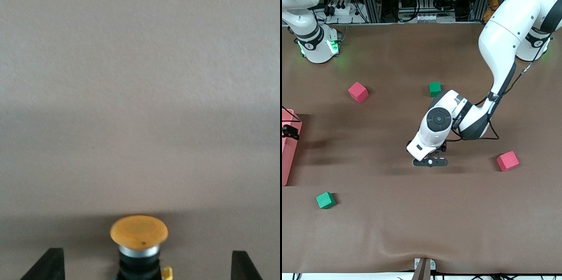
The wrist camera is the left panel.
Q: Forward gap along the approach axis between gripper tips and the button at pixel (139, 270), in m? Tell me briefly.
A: 0.025 m more.
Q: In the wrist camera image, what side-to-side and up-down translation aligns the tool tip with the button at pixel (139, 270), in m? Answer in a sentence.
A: Adjust 0.008 m to the left and 0.015 m down.
